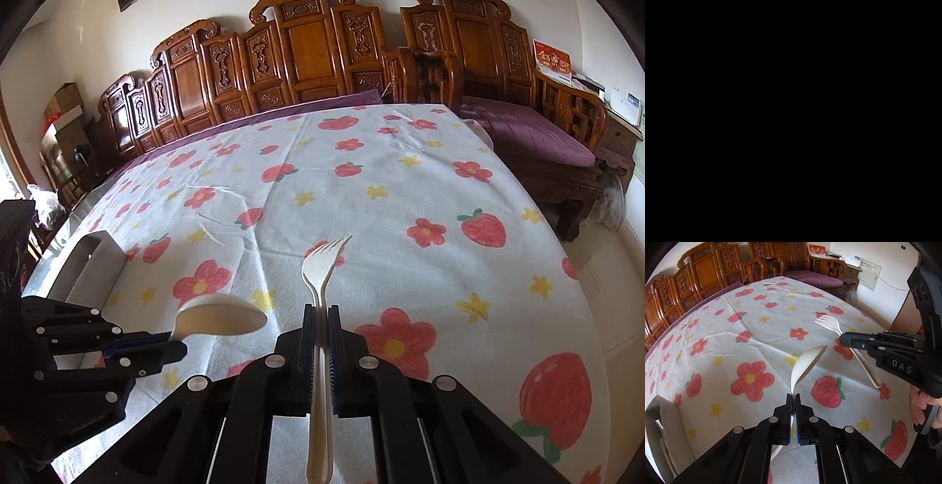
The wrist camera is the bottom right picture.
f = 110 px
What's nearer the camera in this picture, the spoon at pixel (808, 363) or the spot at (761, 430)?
The spot at (761, 430)
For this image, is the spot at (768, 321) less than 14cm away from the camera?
No
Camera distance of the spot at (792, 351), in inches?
8in
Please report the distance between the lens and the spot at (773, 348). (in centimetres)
19cm
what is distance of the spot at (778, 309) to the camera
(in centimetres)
26cm
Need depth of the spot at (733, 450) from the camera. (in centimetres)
5cm
